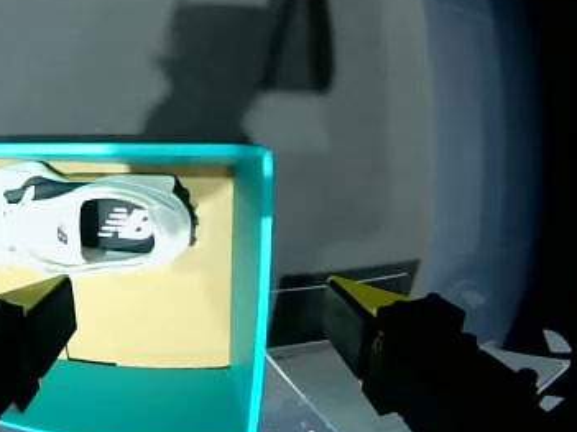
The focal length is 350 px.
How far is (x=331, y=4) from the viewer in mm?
380

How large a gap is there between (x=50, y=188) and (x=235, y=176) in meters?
0.195

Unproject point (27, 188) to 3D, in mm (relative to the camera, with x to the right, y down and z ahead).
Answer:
(-240, -18, 257)

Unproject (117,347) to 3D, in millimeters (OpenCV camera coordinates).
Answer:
(-203, 175, 379)

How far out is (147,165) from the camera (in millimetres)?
352

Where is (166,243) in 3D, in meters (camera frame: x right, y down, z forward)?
(-0.099, 0.025, 0.275)

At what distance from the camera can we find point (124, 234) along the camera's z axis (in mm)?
312

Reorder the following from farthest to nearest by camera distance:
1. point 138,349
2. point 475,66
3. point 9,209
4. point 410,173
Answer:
1. point 475,66
2. point 410,173
3. point 138,349
4. point 9,209

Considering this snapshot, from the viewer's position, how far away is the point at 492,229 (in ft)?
5.010

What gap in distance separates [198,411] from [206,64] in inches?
15.47

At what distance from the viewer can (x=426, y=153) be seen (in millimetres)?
461

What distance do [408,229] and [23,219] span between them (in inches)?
18.16

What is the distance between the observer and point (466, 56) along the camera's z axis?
132.8 cm

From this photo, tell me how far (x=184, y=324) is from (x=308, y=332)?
16.3cm

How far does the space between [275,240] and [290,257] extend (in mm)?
29

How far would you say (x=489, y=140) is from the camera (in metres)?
1.432

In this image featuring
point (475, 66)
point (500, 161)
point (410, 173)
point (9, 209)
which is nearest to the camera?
point (9, 209)

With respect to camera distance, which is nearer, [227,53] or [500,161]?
[227,53]

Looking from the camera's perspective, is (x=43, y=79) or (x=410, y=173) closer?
(x=43, y=79)

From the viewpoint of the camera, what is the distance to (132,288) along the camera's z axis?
37.2 centimetres

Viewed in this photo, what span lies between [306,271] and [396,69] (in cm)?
28.8

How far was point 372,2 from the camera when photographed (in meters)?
0.396

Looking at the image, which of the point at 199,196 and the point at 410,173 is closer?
the point at 199,196
